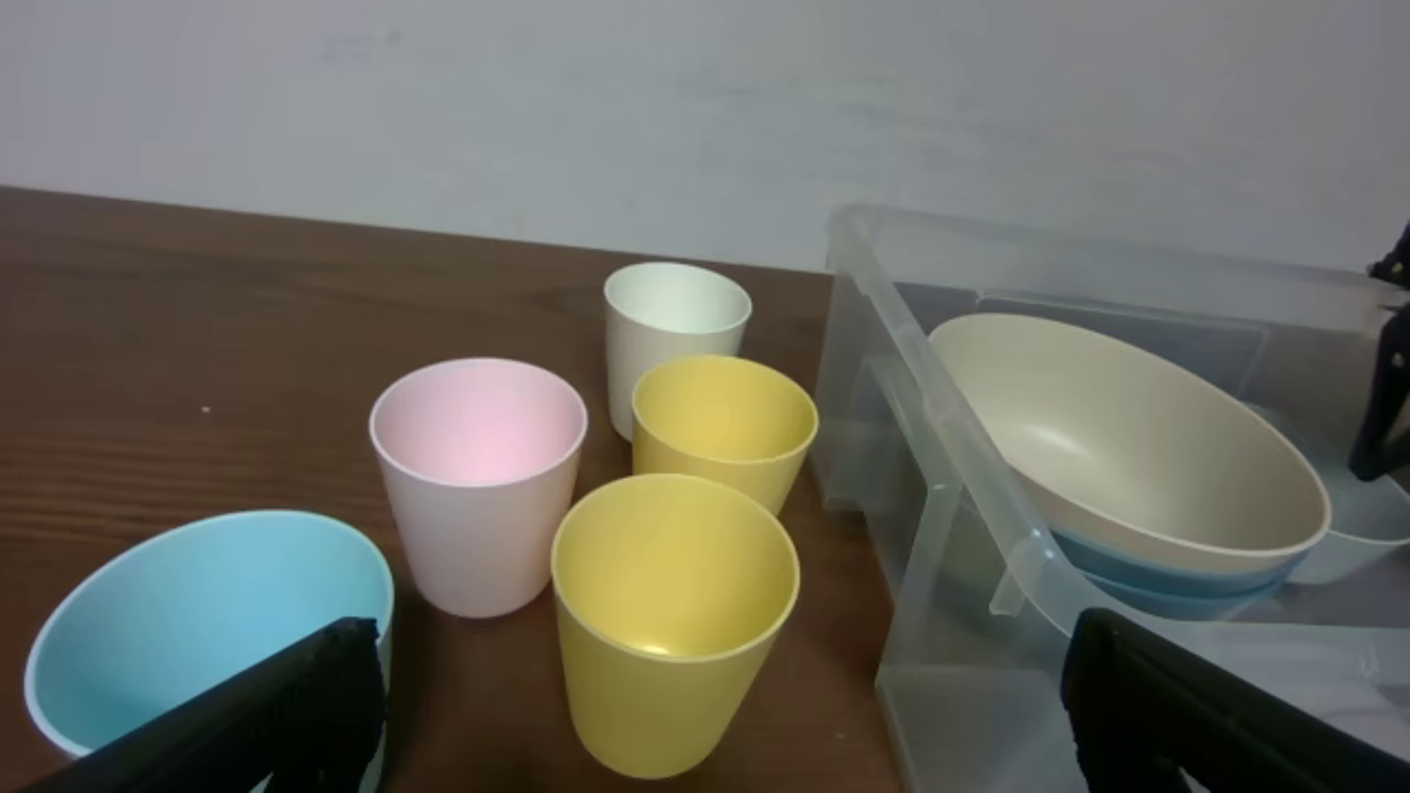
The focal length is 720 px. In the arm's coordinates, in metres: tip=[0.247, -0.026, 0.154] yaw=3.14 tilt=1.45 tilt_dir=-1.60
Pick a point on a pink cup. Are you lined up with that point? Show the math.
Pink cup: at (476, 426)
Going straight down, the gripper lands: below the image
Gap right in the image: about -0.077 m
Gap up in the image: about 0.180 m
Image right, in the arm's axes = (cos(yaw), sin(yaw)) = (cos(3.14), sin(3.14)) = (-1.000, 0.002)
Image up, in the arm's axes = (-sin(yaw), cos(yaw)) = (-0.002, -1.000)
Move = gap right * image right + gap up * image up = -0.077 * (-1.000, 0.002) + 0.180 * (-0.002, -1.000) = (0.077, -0.180) m
New position = tip + move = (0.247, -0.026) + (0.077, -0.180) = (0.324, -0.206) m
Length of the move = sqrt(0.077^2 + (-0.180)^2) = 0.196 m
Lined up (within 0.02 m)? 0.196 >= 0.02, so no
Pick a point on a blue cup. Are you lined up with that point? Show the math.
Blue cup: at (236, 582)
Going straight down, the gripper lands: below the image
Gap right in the image: about -0.122 m
Gap up in the image: about 0.084 m
Image right, in the arm's axes = (cos(yaw), sin(yaw)) = (cos(3.14), sin(3.14)) = (-1.000, 0.002)
Image up, in the arm's axes = (-sin(yaw), cos(yaw)) = (-0.002, -1.000)
Move = gap right * image right + gap up * image up = -0.122 * (-1.000, 0.002) + 0.084 * (-0.002, -1.000) = (0.122, -0.084) m
New position = tip + move = (0.247, -0.026) + (0.122, -0.084) = (0.369, -0.110) m
Length of the move = sqrt(0.122^2 + (-0.084)^2) = 0.148 m
Lined up (within 0.02 m)? 0.148 >= 0.02, so no
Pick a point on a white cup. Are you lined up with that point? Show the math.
White cup: at (677, 307)
Going straight down, the gripper lands: below the image
Gap right in the image: about 0.000 m
Gap up in the image: about 0.293 m
Image right, in the arm's axes = (cos(yaw), sin(yaw)) = (cos(3.14), sin(3.14)) = (-1.000, 0.002)
Image up, in the arm's axes = (-sin(yaw), cos(yaw)) = (-0.002, -1.000)
Move = gap right * image right + gap up * image up = 0.000 * (-1.000, 0.002) + 0.293 * (-0.002, -1.000) = (-0.001, -0.293) m
New position = tip + move = (0.247, -0.026) + (-0.001, -0.293) = (0.246, -0.319) m
Length of the move = sqrt((-0.001)^2 + (-0.293)^2) = 0.293 m
Lined up (within 0.02 m)? 0.293 >= 0.02, so no
